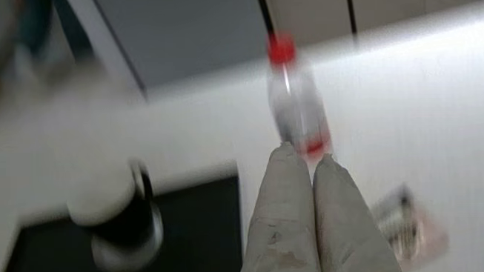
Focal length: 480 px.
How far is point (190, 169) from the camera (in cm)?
74.4
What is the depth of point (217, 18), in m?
1.90
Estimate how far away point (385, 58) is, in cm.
80.3
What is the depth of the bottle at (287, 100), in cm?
54.7
